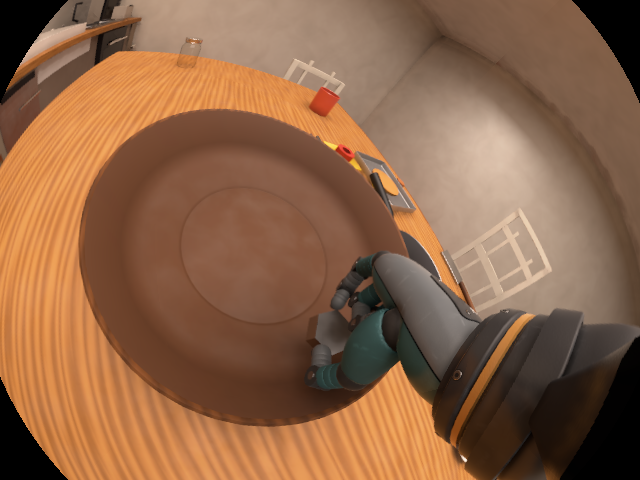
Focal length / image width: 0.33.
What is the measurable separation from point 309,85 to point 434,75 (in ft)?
7.16

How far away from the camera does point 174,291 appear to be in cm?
16.3

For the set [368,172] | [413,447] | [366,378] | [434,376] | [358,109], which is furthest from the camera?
[358,109]

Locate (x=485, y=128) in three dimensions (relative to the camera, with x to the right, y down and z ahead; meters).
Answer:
(2.353, -1.585, 2.023)

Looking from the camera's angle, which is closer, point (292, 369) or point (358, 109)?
point (292, 369)

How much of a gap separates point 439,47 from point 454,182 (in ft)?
8.70

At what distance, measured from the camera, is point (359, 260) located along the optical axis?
7.05 inches

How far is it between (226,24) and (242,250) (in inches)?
122.29

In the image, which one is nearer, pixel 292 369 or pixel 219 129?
pixel 292 369

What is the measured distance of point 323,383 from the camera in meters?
0.12

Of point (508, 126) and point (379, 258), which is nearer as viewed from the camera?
point (379, 258)

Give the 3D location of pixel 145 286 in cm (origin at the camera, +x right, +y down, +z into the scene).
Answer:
(-15.7, 4.2, 13.9)

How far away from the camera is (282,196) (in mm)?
329

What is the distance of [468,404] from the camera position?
3.6 centimetres

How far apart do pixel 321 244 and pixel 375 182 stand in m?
0.20

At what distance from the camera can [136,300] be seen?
0.12 meters

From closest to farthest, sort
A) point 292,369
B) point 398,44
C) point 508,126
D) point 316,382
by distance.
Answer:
point 316,382
point 292,369
point 508,126
point 398,44

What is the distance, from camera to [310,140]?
0.33 meters

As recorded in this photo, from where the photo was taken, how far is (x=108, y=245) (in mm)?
108

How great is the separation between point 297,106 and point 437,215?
2.86 m

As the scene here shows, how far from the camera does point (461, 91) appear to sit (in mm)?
2159

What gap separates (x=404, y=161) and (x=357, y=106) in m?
1.42

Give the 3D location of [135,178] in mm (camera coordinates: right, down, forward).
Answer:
(-194, -65, 154)
